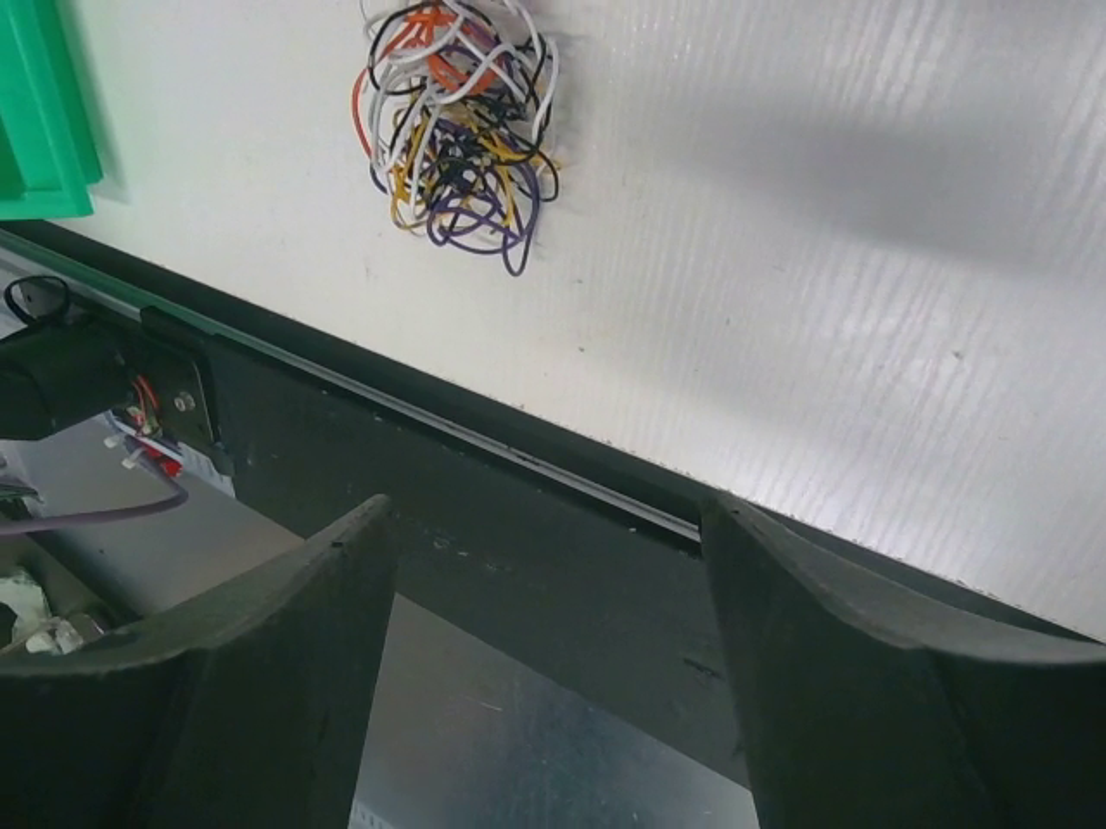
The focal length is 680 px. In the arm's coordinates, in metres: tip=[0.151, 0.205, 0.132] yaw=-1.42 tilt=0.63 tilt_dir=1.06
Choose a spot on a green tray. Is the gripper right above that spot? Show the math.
Green tray: pixel (47, 147)
Where the gripper would land: (725, 326)
Offset right in the picture ~ -0.360 m
Offset up in the picture ~ 0.044 m
Picture right, in the arm's axes = (cos(yaw), sin(yaw)) = (cos(-1.42), sin(-1.42)) = (0.150, -0.989)
Picture up, in the arm's axes = (-sin(yaw), cos(yaw)) = (0.989, 0.150)
Move = offset right * picture right + offset up * picture up = -0.360 * (0.150, -0.989) + 0.044 * (0.989, 0.150) = (-0.010, 0.363) m
New position = tip + move = (0.151, 0.205) + (-0.010, 0.363) = (0.141, 0.568) m
Length of the move = sqrt((-0.010)**2 + 0.363**2) = 0.363 m
Lined up (within 0.02 m)? 0.363 >= 0.02, so no
